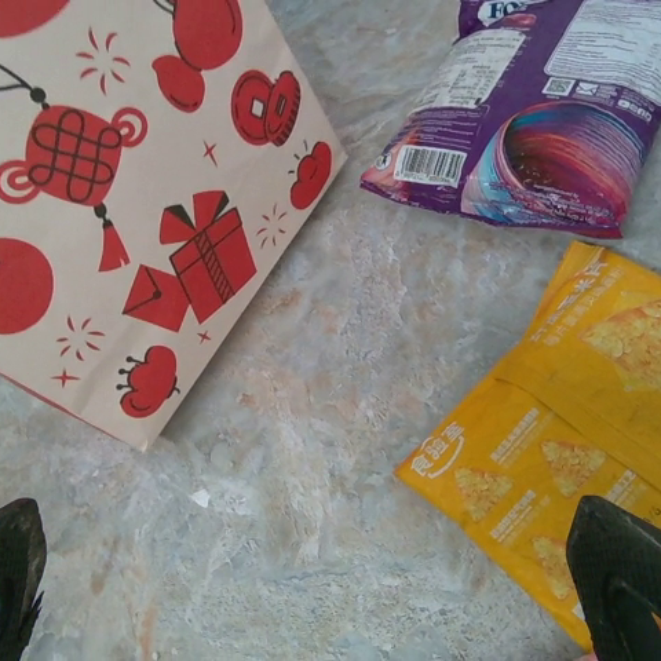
Would the yellow packet at (625, 354) be left of centre in a horizontally flipped copy of this image?
(1) no (2) yes
-> 2
Scanning upward from the bottom edge of the image, which of the purple packet at (530, 131) or the yellow packet at (625, 354) do you hit last?
(1) the yellow packet (2) the purple packet
-> 2
